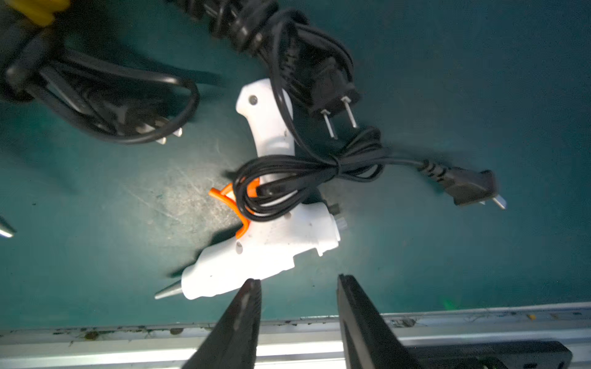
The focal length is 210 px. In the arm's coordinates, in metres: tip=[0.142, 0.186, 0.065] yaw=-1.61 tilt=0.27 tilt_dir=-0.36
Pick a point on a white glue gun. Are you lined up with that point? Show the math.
White glue gun: at (257, 254)
Going straight down, the gripper lands at: (298, 256)
Gap right in the picture ≈ -0.025 m
Gap up in the picture ≈ 0.000 m
Picture right, in the arm's axes = (cos(yaw), sin(yaw)) = (cos(-1.61), sin(-1.61)) = (-0.039, -0.999)
Picture up, in the arm's axes = (-sin(yaw), cos(yaw)) = (0.999, -0.039)
Move = gap right * picture right + gap up * picture up = -0.025 * (-0.039, -0.999) + 0.000 * (0.999, -0.039) = (0.001, 0.025) m
Target = tip + move = (0.142, 0.186) + (0.001, 0.025) = (0.143, 0.211) m
Distance to move = sqrt(0.001^2 + 0.025^2) = 0.025 m
Lined up (within 0.02 m)? 0.025 >= 0.02, so no
